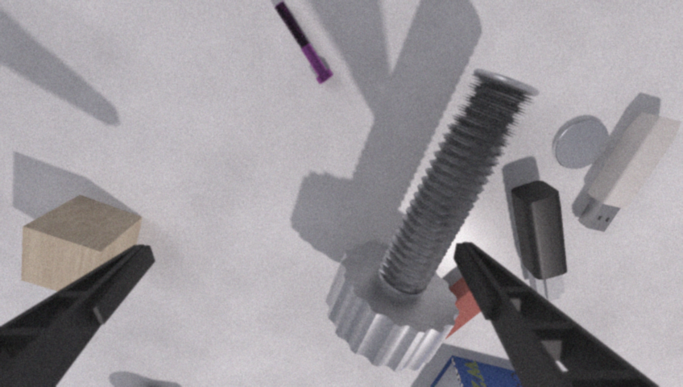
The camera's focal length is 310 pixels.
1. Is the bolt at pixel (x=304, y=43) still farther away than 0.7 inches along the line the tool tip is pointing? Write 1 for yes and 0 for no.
1
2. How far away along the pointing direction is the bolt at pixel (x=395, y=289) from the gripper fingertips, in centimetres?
Something like 0.8 centimetres.
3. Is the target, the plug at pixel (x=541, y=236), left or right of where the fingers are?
right
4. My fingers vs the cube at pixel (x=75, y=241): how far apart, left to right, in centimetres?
Looks like 8.4 centimetres to the left.
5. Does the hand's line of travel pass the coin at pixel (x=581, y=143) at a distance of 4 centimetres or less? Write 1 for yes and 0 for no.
0
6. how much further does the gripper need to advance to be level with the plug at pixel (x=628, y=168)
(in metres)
That'd be 0.030 metres.
